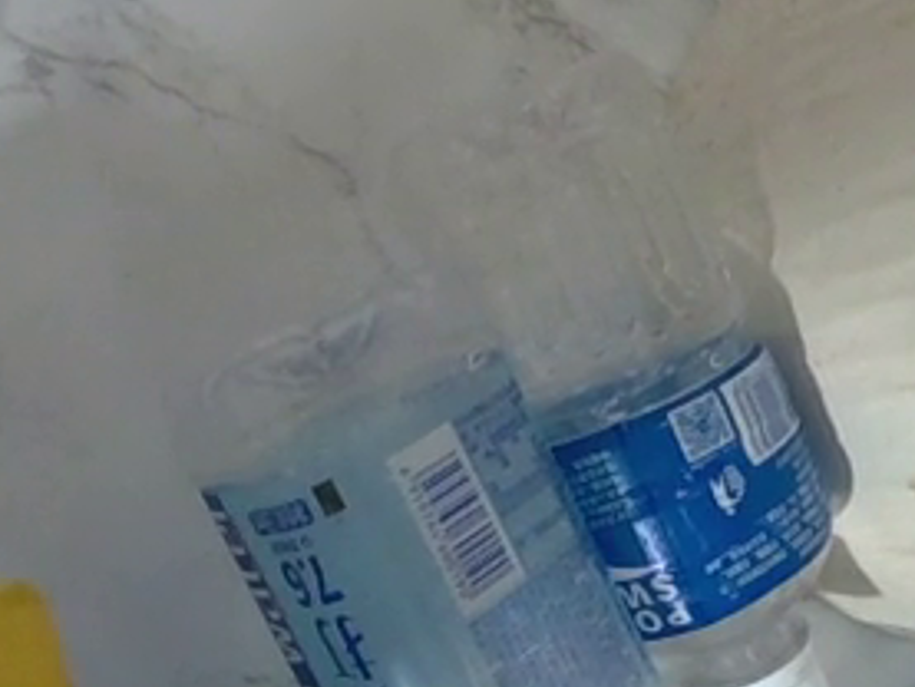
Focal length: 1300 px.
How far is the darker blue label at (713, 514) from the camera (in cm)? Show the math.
Physical size ≈ 4.4 cm
Edge pixels: (662, 407), (754, 598)
Size in pixels = √((754 - 662)² + (598 - 407)²) = 212 px
Distance from the camera = focal length × physical size / size in pixels = 1300 × 4.4 / 212 = 27.0 cm
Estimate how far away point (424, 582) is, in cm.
22.9
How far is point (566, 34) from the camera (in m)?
0.342
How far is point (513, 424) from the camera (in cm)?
24.7
